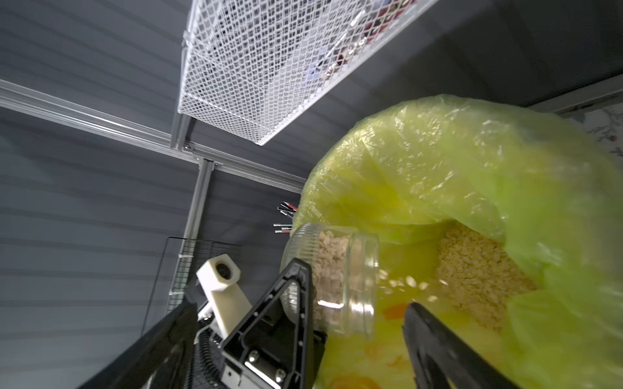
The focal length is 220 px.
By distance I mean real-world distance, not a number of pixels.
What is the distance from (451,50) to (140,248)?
74.1 cm

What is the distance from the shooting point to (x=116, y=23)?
0.301m

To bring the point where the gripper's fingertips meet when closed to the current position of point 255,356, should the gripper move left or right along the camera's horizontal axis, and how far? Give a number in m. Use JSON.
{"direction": "left", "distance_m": 0.030}

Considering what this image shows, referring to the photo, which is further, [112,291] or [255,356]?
[112,291]

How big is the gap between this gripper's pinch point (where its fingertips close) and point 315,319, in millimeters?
61

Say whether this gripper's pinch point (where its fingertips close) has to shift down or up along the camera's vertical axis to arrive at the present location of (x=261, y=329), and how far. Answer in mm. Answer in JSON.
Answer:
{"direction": "down", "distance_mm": 36}

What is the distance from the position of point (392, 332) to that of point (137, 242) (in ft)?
2.021

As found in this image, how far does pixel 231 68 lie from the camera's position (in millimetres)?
176

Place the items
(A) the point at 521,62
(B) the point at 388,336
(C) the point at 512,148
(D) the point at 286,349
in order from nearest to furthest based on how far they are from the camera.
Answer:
1. (C) the point at 512,148
2. (D) the point at 286,349
3. (B) the point at 388,336
4. (A) the point at 521,62

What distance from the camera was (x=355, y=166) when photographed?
249mm

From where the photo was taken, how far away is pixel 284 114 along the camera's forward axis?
22.4 centimetres

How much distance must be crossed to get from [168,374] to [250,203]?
67.3 centimetres

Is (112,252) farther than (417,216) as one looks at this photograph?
Yes

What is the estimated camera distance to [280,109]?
21.9 cm

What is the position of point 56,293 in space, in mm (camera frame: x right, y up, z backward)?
(-537, -210, -478)

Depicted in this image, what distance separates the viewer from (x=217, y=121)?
0.256 meters

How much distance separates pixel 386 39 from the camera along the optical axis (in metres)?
0.131

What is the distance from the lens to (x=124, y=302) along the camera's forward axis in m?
0.535

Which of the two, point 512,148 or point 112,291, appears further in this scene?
point 112,291

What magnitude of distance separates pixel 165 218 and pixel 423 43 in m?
0.672

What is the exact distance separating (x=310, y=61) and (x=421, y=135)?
10.8cm

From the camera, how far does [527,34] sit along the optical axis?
0.816 ft

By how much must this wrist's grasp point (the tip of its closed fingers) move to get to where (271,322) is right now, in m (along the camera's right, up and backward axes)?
(-0.021, -0.032, -0.052)

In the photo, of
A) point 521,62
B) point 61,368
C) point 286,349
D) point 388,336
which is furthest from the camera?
point 61,368

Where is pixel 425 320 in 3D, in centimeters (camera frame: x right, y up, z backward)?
(4.7, -4.6, -8.3)

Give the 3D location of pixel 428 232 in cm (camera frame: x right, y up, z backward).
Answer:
(18.2, -5.5, -31.4)

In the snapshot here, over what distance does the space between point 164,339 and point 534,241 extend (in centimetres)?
17.3
